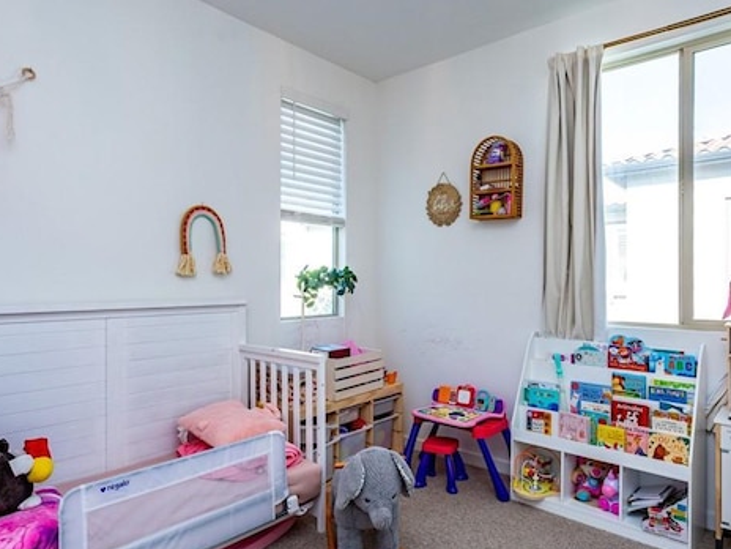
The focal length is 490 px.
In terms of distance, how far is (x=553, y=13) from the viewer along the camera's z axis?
9.06ft

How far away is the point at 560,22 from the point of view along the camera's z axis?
9.28ft

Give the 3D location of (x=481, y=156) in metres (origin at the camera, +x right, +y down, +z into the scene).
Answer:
(0.76, -0.76, 3.12)

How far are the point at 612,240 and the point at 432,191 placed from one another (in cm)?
127

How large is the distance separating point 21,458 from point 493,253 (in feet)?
8.39

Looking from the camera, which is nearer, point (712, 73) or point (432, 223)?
point (712, 73)

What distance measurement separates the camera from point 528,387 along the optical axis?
271 cm

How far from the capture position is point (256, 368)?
2.77 meters

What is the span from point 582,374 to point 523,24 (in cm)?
209

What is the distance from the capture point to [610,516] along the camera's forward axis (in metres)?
2.24

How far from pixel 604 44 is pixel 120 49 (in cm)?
250

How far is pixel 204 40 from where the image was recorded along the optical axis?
9.19ft

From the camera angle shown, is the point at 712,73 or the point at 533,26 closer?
the point at 712,73

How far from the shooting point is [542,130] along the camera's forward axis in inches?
114

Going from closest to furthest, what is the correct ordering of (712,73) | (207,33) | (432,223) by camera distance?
(712,73) → (207,33) → (432,223)

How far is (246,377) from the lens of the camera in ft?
9.20

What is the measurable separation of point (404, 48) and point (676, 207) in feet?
6.43

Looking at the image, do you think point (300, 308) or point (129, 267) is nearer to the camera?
point (129, 267)

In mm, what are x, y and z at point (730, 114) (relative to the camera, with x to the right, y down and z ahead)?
(1831, -802, 2310)

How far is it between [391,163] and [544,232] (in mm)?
1381

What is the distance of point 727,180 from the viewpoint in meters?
2.31

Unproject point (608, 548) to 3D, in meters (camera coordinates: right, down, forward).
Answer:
(1.10, 1.23, 2.08)

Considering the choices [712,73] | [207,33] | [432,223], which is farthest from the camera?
[432,223]
